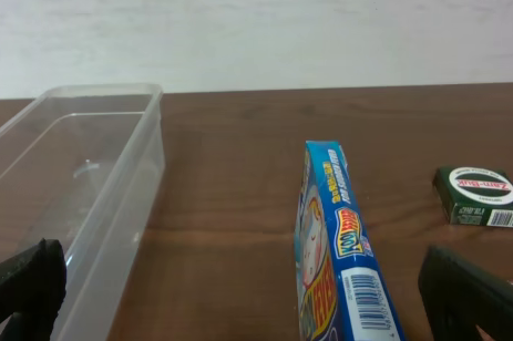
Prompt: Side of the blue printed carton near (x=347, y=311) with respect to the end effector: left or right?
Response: right

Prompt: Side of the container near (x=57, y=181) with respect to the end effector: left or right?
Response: left

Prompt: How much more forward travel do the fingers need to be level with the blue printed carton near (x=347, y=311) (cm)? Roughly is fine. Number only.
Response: 4

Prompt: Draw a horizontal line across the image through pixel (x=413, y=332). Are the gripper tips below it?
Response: no

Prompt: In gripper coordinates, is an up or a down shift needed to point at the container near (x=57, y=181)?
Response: down

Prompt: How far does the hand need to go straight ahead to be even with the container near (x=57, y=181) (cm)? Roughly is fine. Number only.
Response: 26

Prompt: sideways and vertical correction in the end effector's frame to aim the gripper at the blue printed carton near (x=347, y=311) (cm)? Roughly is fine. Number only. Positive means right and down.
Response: [4, 6]

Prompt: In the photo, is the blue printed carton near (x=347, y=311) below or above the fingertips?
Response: below

